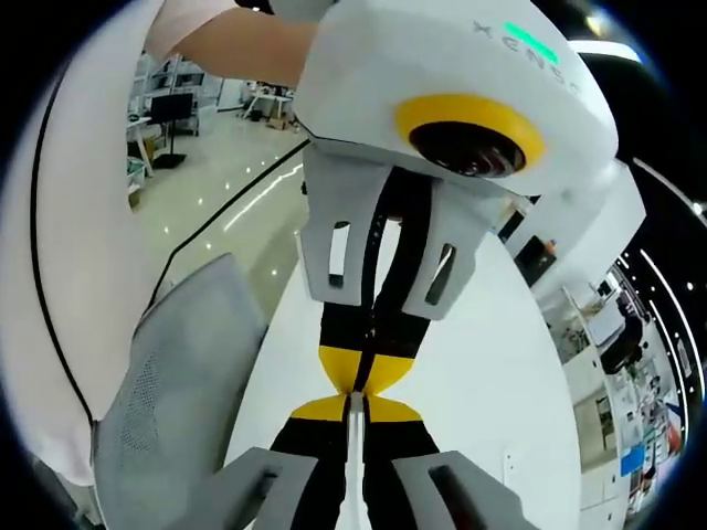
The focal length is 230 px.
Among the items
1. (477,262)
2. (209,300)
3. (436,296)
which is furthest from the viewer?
(477,262)

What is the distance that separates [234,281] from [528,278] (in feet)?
8.993

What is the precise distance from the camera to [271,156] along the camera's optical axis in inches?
127.23

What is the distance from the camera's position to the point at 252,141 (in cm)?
344.0

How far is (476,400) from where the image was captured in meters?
0.448

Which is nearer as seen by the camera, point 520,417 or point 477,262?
point 520,417

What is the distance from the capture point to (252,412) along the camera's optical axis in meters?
0.289

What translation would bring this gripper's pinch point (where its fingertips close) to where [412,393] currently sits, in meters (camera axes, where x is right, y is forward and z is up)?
(0.102, 0.285, -0.161)

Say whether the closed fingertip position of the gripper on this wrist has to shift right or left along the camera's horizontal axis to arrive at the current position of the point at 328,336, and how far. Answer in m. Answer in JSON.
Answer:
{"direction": "left", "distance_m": 0.023}

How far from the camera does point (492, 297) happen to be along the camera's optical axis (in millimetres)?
798

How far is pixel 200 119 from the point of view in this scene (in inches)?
105.91

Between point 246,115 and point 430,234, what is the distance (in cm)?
631.7

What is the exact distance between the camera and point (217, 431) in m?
0.248

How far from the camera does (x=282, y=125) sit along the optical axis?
4195 mm

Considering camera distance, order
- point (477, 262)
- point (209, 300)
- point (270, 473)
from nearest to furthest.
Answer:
point (270, 473)
point (209, 300)
point (477, 262)

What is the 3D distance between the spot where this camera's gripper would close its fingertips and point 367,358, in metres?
0.030

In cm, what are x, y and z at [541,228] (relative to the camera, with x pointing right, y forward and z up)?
(231.9, 214.2, 69.2)

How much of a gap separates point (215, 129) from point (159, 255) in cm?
378.6

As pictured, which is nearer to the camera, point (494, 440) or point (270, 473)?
point (270, 473)

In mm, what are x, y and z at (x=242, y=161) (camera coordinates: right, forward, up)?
(-1664, 2816, 1807)

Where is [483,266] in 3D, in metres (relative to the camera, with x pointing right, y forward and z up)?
(0.597, 0.966, 0.079)

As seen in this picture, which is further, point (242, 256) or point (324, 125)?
point (242, 256)

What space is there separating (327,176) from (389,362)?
0.086 m

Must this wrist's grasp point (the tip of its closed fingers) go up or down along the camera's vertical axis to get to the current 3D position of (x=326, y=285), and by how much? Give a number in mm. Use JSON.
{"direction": "up", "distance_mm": 55}

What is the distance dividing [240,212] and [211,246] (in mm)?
594

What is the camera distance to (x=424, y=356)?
1.602ft

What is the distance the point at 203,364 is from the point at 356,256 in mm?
303
